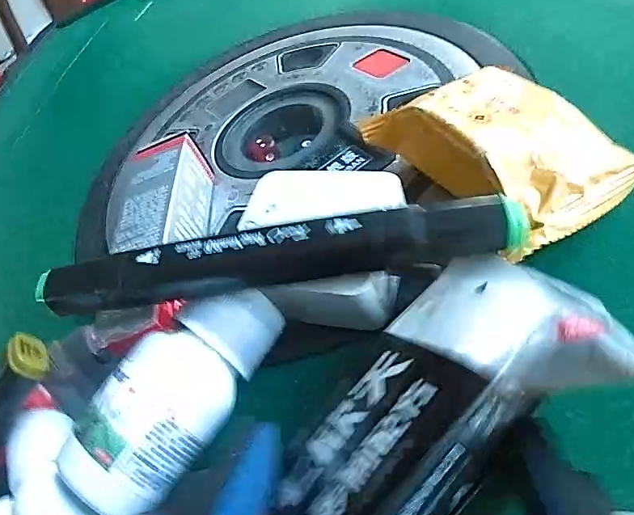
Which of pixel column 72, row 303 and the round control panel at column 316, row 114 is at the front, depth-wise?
pixel column 72, row 303
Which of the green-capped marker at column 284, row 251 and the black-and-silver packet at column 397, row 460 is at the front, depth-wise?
the black-and-silver packet
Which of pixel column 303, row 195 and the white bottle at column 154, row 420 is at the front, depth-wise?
the white bottle at column 154, row 420
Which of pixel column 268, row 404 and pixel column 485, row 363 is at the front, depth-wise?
pixel column 485, row 363
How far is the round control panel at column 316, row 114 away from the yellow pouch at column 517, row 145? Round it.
11 cm
